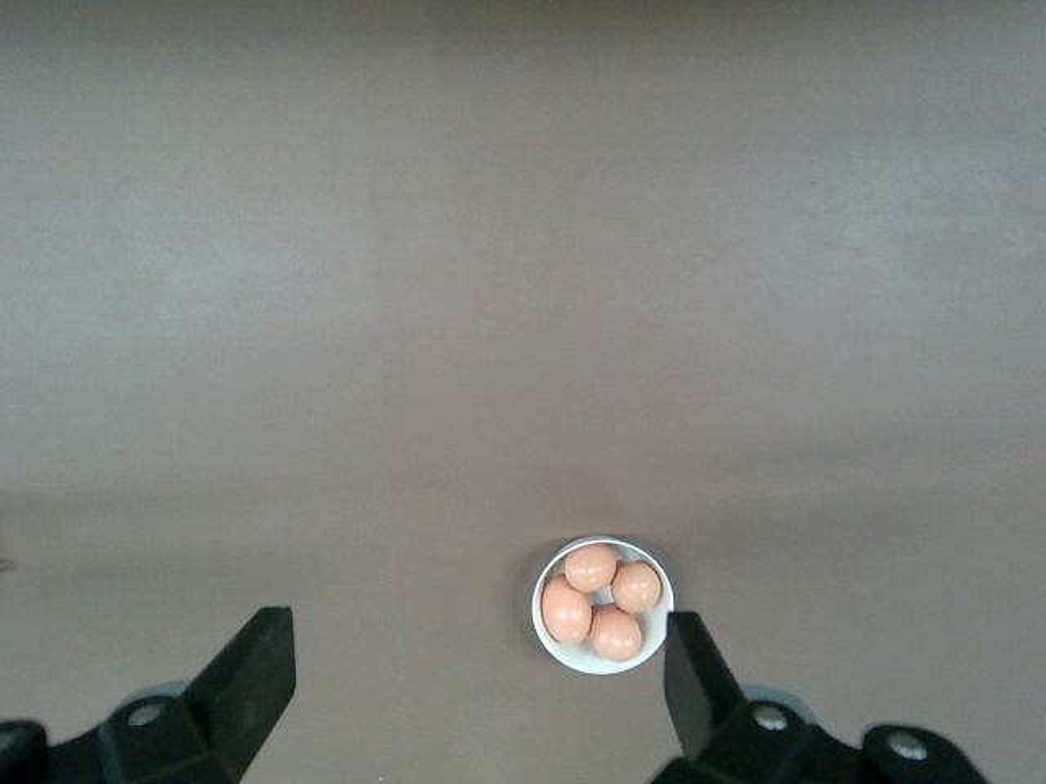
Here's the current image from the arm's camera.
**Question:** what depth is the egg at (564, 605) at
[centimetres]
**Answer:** The depth is 52.8 centimetres.

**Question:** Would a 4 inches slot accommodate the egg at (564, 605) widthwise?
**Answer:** yes

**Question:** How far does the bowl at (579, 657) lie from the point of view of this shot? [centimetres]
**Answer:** It's 53.6 centimetres away.

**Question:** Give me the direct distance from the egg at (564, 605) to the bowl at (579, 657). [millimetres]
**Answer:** Looks like 50 millimetres.

